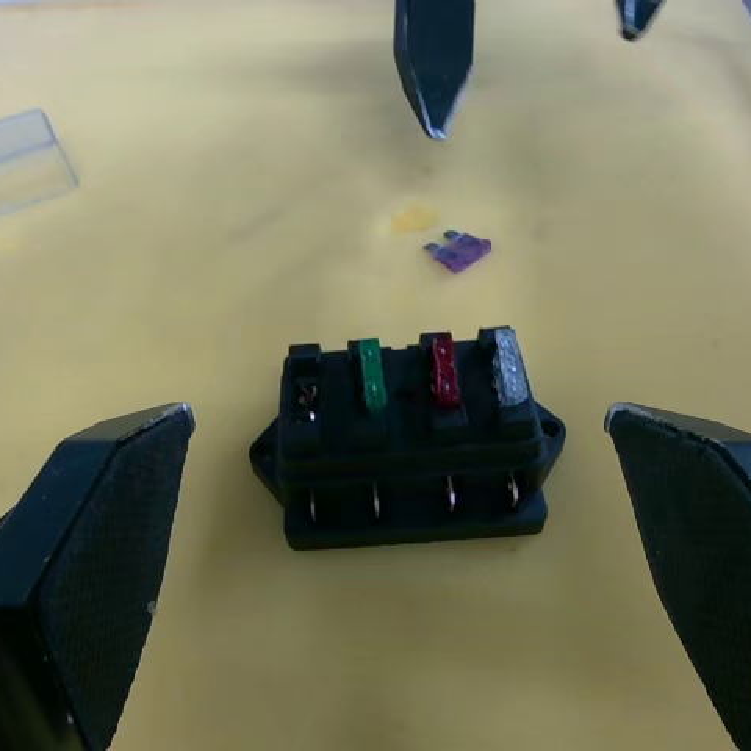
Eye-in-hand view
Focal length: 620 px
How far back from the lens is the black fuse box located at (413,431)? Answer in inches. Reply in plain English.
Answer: From where the picture was taken, the black fuse box located at (413,431) is about 5.5 in away.
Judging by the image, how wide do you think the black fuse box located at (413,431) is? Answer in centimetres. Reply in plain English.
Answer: Width-wise, the black fuse box located at (413,431) comes in at 4.6 cm.
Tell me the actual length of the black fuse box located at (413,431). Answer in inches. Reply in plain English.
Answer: From one end to the other, the black fuse box located at (413,431) is roughly 3.3 in.
